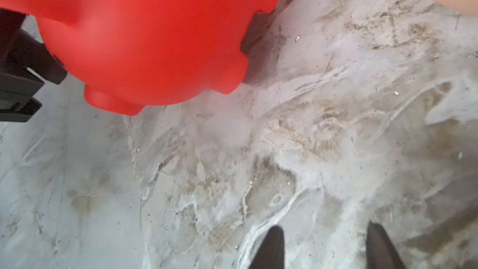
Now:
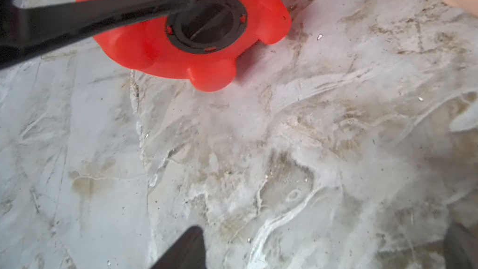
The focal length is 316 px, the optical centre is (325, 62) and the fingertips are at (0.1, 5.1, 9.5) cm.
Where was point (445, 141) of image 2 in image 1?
[422, 134]
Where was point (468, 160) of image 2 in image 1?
[444, 152]
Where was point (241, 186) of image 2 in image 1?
[227, 194]
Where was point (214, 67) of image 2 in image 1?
[190, 77]
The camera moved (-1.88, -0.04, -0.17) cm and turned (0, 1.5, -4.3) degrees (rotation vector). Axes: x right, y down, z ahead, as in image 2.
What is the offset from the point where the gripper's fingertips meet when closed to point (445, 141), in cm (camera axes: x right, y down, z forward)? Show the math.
Same point in image 1: (422, 134)
Lens distortion: small
Corrected for the turn = (422, 134) rotated by (0, -1.5, 4.3) degrees = (407, 140)
Disparity in x = 407 − 445 = -38 px
Pixels from centre = 407 − 325 = 82 px
Depth = (focal length × move right − pixels from centre × move ahead) ÷ disparity = (316 × (-1.88) − 82 × (-0.17)) ÷ (-38) = (-594.08 − (-13.94)) ÷ (-38) = -580.14 ÷ (-38) = 15.3 cm
Right of the camera ≈ 5.9 cm
Down from the camera ≈ 3.6 cm
Offset = (right, down, depth) − fingertips = (5.9, 3.6, 15.3) − (0.1, 5.1, 9.5) = (5.8, -1.5, 5.8) cm
Would closing now pinch that exact spot? no
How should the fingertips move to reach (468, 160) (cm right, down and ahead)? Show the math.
Same point in image 1: (444, 152)
Lens distortion: small
Corrected for the turn = (444, 152) rotated by (0, -1.5, 4.3) degrees = (428, 159)
Disparity in x = 428 − 468 = -40 px
Pixels from centre = 428 − 325 = 103 px
Depth = (focal length × move right − pixels from centre × move ahead) ÷ disparity = (316 × (-1.88) − 103 × (-0.17)) ÷ (-40) = (-594.08 − (-17.51)) ÷ (-40) = -576.57 ÷ (-40) = 14.4 cm
Right of the camera ≈ 6.5 cm
Down from the camera ≈ 4.2 cm
Offset = (right, down, depth) − fingertips = (6.5, 4.2, 14.4) − (0.1, 5.1, 9.5) = (6.4, -0.9, 4.9) cm
Would closing now pinch that exact spot? no
